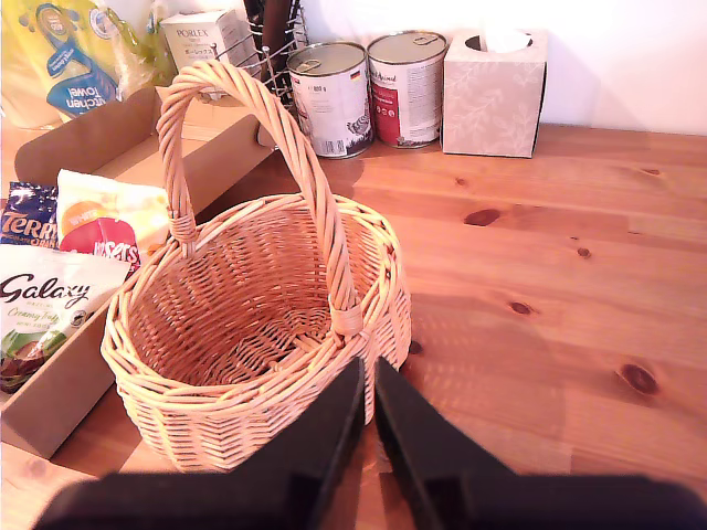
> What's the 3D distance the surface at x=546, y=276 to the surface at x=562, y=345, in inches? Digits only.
3.1
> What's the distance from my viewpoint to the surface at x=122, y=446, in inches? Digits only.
15.6
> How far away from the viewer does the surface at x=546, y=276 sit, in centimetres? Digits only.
47.2
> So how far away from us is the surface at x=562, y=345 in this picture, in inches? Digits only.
16.4
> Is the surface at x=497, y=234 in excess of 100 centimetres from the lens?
Nope.
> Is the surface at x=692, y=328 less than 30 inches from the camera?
Yep.
